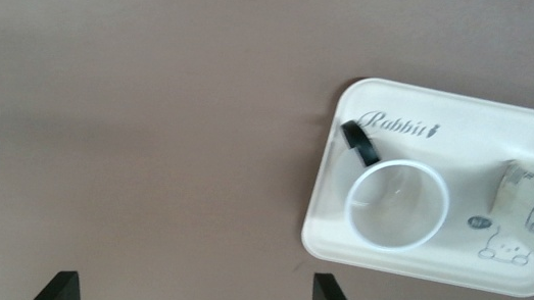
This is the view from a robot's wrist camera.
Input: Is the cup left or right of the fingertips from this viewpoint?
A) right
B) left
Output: A
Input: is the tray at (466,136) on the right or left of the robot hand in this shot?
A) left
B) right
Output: B
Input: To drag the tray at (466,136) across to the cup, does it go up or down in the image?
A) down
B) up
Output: A
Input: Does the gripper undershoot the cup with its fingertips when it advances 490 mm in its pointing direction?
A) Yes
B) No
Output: B
